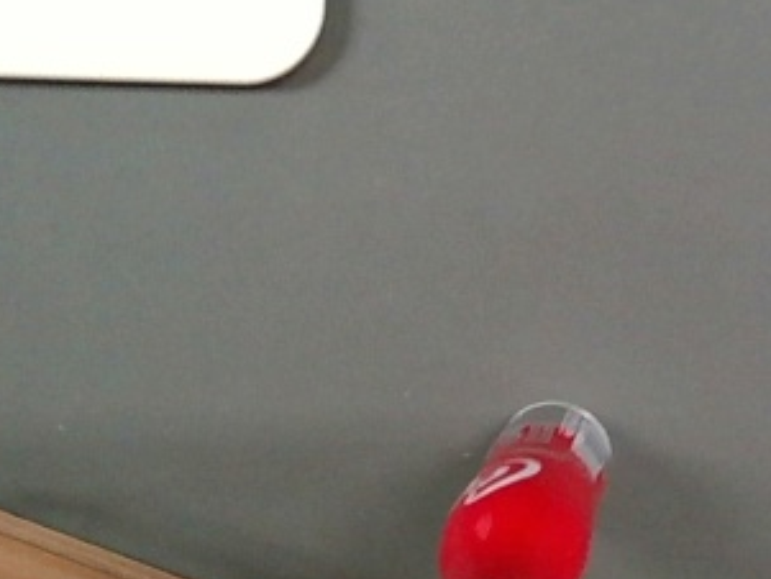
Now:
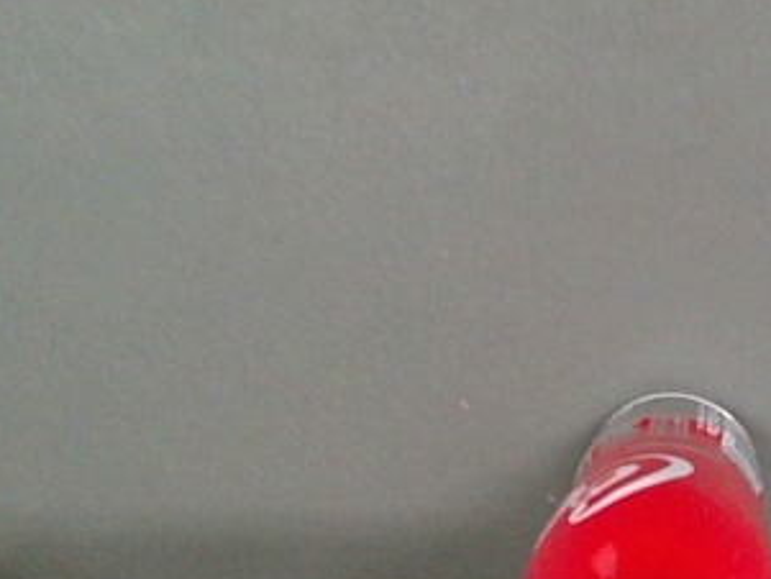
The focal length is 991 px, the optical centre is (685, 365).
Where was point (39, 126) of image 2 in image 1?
[112, 211]
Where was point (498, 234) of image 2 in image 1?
[424, 284]
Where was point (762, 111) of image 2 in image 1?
[599, 204]
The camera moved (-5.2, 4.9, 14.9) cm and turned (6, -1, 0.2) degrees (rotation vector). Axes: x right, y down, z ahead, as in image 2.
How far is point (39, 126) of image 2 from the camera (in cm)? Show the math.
Same point in image 1: (112, 211)
Lens distortion: too large to triangulate
Depth by eye: about 28.9 cm
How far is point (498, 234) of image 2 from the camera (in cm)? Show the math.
Same point in image 1: (424, 284)
Lens distortion: small
With the camera's turn undone = (424, 284) rotated by (-6, 1, -0.2) degrees = (443, 389)
Shift in y = 389 - 234 = 155 px
Pixels from centre = 389 - 365 = 24 px
Depth = (focal length * move down - pixels from centre * move ahead) / shift = (991 * 4.9 - 24 * 14.9) / 155 = (4855.9 - 357.6) / 155 = 4498.3 / 155 = 29.0 cm
